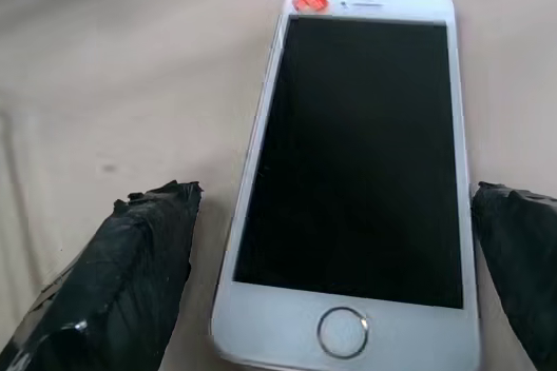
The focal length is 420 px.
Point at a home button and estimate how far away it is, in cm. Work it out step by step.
Location: (342, 327)
Edge pixels: (343, 307), (343, 358)
Span in the image = 358 - 307 = 51 px
Actual span ≈ 1.0 cm
Distance = focal length × actual span / span in the image = 420 × 1.0 / 51 = 8.2 cm
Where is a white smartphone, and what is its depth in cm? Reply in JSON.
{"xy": [346, 279], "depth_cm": 9.2}
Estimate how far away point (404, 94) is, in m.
0.12
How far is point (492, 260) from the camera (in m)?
0.09
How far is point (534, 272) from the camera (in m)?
0.07
